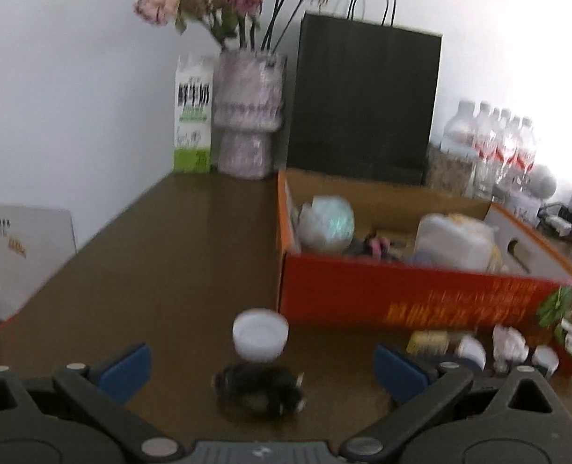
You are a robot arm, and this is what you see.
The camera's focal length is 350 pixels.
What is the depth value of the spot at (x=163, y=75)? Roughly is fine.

68cm from the camera.

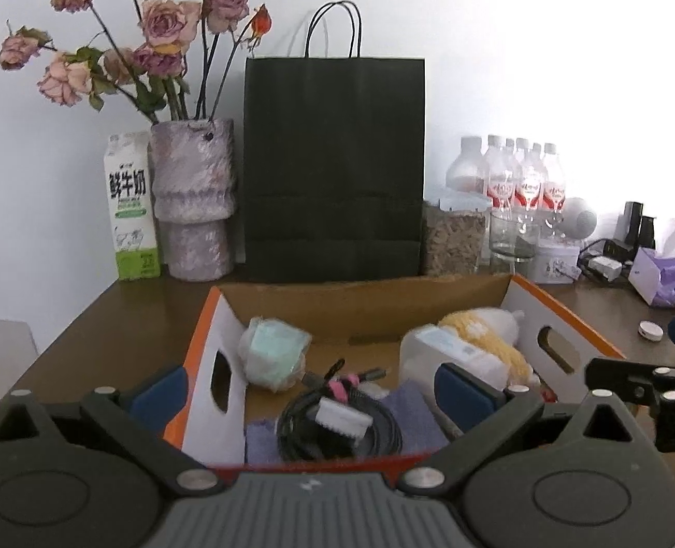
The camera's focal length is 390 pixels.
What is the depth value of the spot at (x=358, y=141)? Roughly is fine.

51cm from the camera.

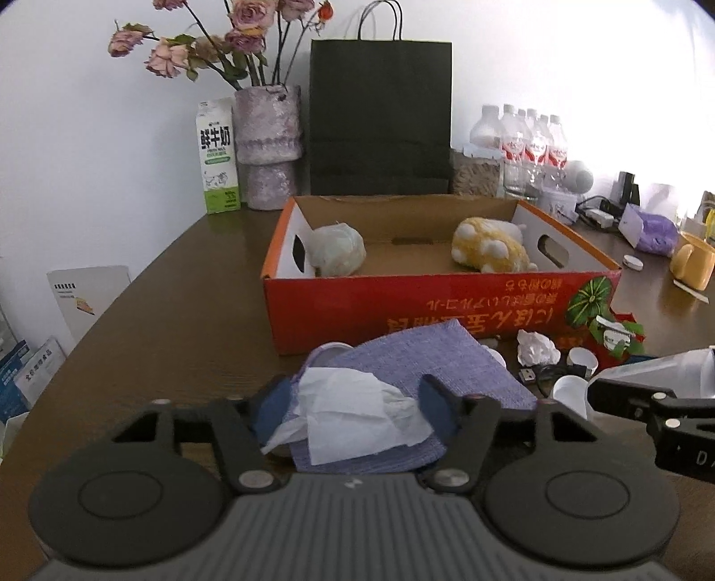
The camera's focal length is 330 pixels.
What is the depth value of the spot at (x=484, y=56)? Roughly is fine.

53cm from the camera.

